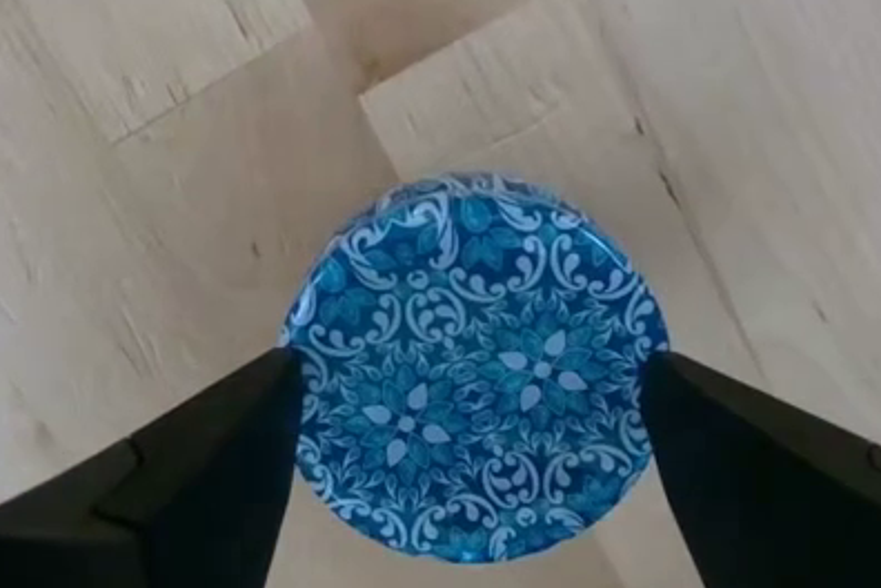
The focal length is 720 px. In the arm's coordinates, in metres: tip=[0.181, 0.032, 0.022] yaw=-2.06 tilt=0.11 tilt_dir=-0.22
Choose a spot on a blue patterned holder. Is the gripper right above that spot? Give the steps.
Blue patterned holder: at (477, 373)
Going straight down, the gripper lands at: (484, 383)
Error right in the picture ≈ -0.001 m
Error up in the picture ≈ 0.002 m
Picture right, in the arm's axes = (cos(yaw), sin(yaw)) = (cos(-2.06), sin(-2.06)) = (-0.470, -0.883)
Picture up, in the arm's axes = (-sin(yaw), cos(yaw)) = (0.883, -0.470)
Move = error right × picture right + error up × picture up = -0.001 × (-0.470, -0.883) + 0.002 × (0.883, -0.470) = (0.002, 0.000) m
Goal = tip + move = (0.181, 0.032) + (0.002, 0.000) = (0.183, 0.032) m
Length of the move = √(0.002² + 0.000²) = 0.002 m
Lined up (within 0.02 m)? 0.002 < 0.02, so yes
